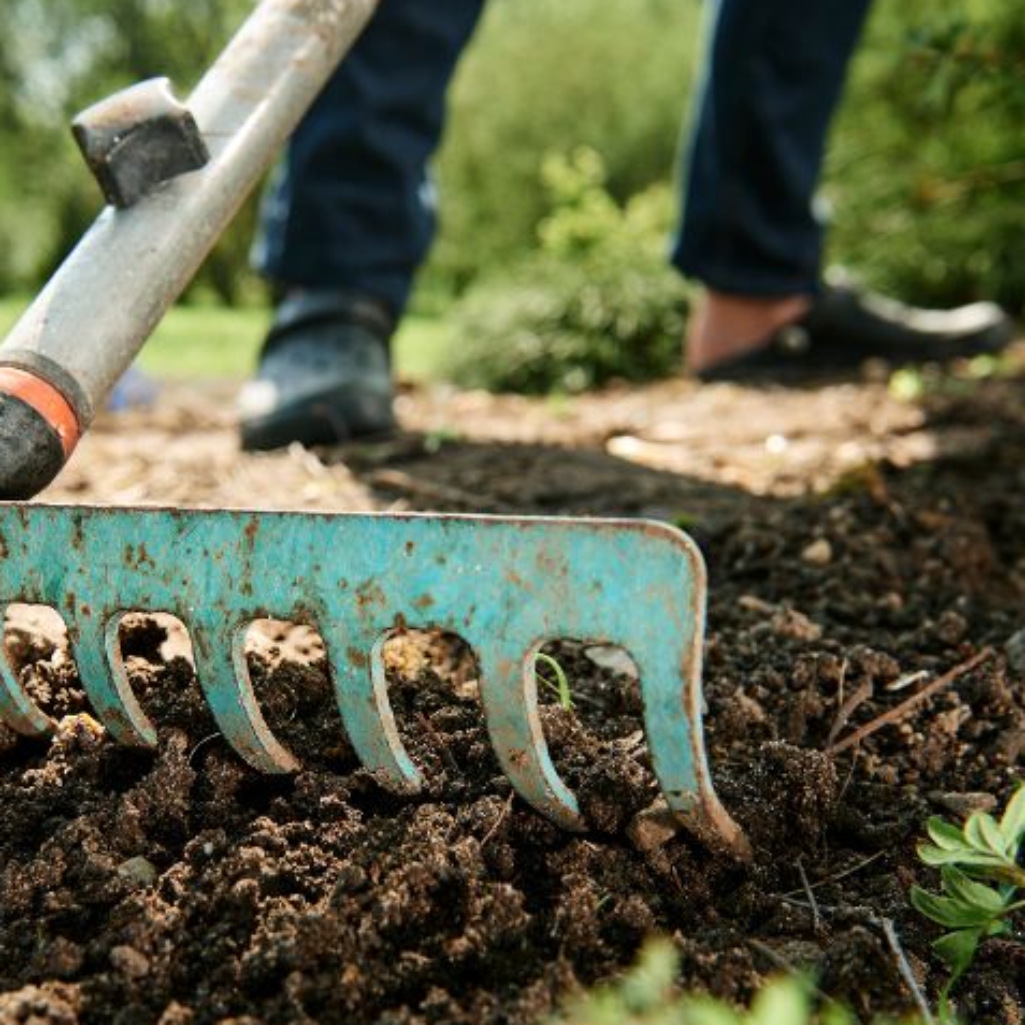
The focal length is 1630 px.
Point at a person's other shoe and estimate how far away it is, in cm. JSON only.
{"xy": [862, 336], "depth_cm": 148.1}
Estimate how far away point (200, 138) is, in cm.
88.2
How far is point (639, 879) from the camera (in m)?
0.730
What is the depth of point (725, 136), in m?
1.396
